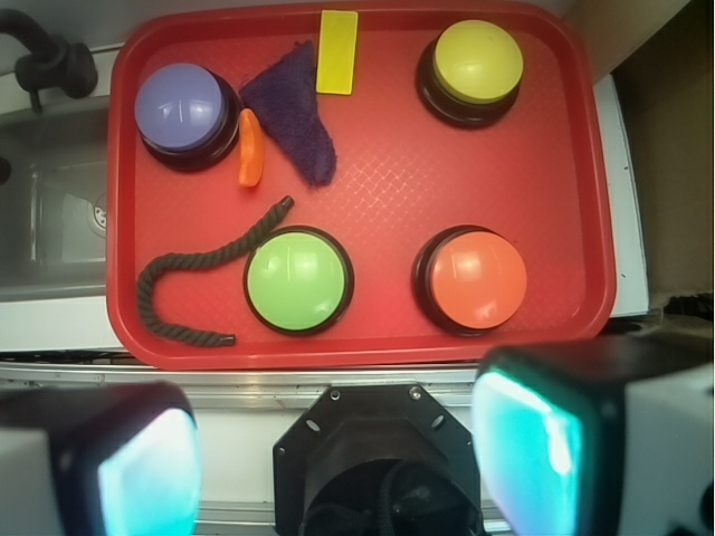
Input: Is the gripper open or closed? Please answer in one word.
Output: Open
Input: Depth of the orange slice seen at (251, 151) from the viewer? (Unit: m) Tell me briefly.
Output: The distance between the lens and the orange slice seen at (251, 151) is 0.29 m.
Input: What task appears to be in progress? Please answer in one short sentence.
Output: The gripper appears to be positioned to press a button or pick up an item from the tray.
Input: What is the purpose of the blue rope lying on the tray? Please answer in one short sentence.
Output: The rope on the tray is not blue but dark grey or black, and its purpose is not evident.
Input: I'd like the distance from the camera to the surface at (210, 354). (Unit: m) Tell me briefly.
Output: From the viewpoint of this photo, the surface at (210, 354) is 0.28 m away.
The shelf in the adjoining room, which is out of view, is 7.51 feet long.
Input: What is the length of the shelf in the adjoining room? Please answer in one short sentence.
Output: The shelf in the adjoining room is 7.51 feet long.
